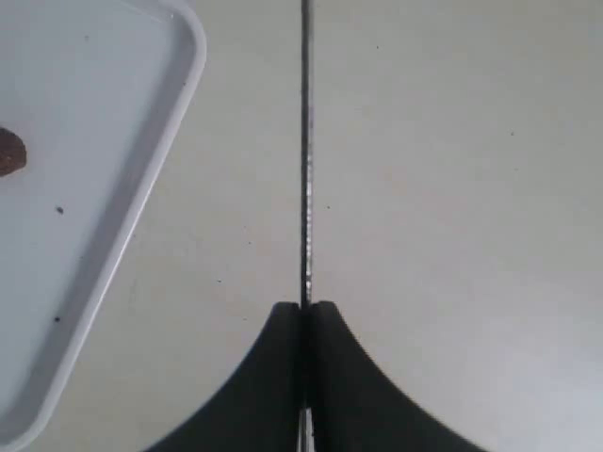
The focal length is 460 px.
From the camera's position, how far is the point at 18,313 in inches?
9.50

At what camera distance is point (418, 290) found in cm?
28.9

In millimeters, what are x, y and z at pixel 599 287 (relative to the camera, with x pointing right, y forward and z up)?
(202, 316, -54)

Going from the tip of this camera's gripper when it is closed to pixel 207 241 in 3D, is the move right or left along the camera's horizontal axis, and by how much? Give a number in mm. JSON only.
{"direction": "left", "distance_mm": 54}

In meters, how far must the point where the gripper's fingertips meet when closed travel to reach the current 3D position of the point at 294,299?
0.155

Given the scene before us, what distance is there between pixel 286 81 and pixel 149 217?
0.112 m

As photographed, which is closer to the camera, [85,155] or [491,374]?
[85,155]

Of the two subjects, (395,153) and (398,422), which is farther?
(395,153)

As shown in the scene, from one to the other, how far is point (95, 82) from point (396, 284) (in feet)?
0.682

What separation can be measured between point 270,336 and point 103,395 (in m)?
0.198

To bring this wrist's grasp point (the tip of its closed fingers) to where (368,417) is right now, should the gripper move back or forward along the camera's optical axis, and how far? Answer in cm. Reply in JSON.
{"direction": "back", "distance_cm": 5.3}

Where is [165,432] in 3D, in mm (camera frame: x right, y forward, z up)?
(-74, 256, -123)

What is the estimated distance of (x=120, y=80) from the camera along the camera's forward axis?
0.838 ft

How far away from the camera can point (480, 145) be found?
0.301 m

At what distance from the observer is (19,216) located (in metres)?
0.242

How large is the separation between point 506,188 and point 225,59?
195 millimetres

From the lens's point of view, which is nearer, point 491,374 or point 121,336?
point 121,336

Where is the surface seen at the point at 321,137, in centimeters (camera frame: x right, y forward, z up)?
(1.3, 28.0, 4.3)

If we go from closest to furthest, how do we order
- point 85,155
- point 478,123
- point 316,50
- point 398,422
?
point 398,422 → point 85,155 → point 316,50 → point 478,123

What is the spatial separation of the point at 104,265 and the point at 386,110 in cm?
18.6

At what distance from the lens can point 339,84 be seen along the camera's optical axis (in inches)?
11.15

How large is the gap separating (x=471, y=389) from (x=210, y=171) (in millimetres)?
211

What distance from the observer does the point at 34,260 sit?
0.799ft

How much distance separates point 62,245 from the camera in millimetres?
247

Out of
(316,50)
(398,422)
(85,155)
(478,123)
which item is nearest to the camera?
(398,422)

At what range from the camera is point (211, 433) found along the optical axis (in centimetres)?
6.5

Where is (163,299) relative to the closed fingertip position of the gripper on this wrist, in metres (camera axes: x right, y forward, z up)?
(-0.077, 0.138, -0.017)
